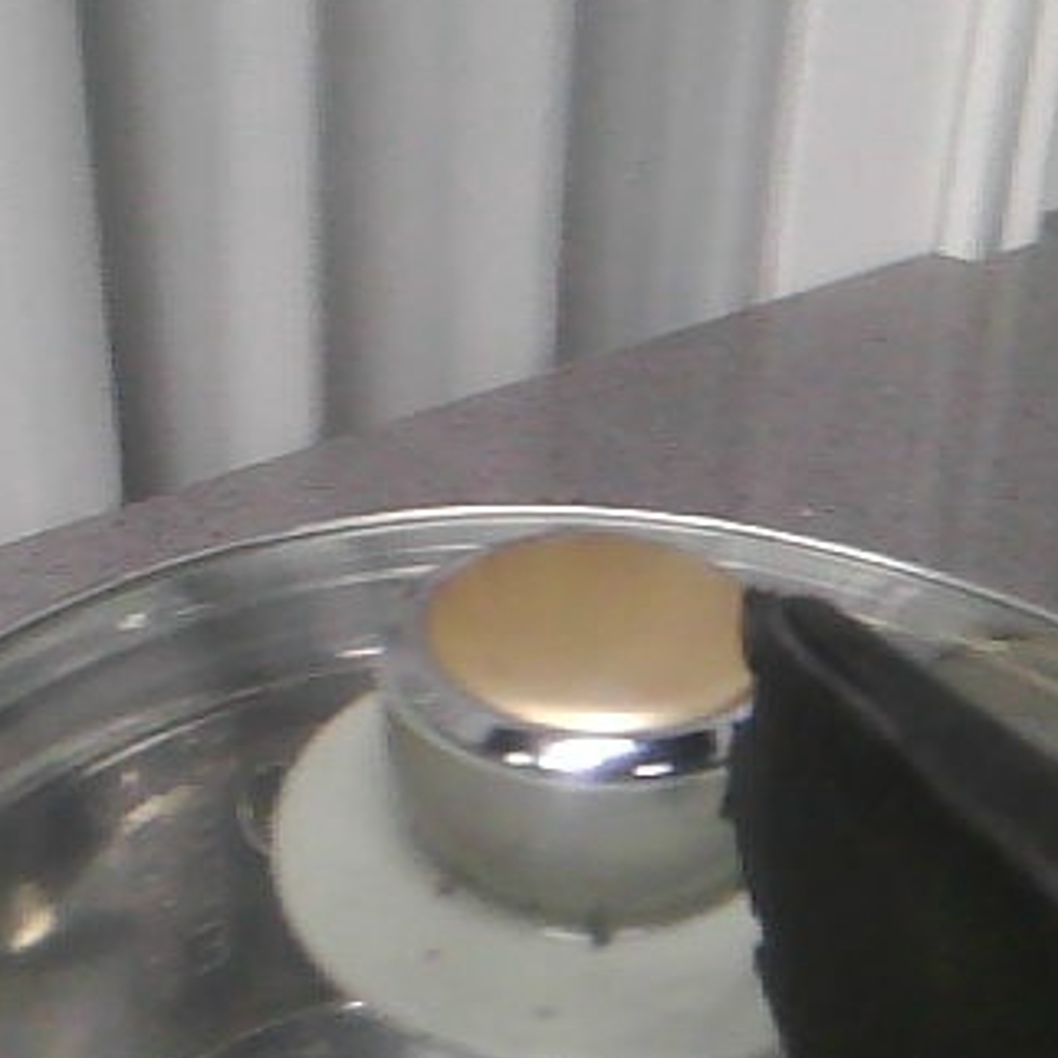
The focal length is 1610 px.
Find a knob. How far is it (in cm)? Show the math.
Position in the image: (566, 685)
Edge pixels: (565, 533), (565, 924)
Size in pixels = 924 − 533 = 391 px
Real size ≈ 4.5 cm
Depth = focal length × real size / size in pixels = 1610 × 4.5 / 391 = 18.5 cm
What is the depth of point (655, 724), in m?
0.165
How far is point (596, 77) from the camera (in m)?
0.718
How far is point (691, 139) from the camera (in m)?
0.752
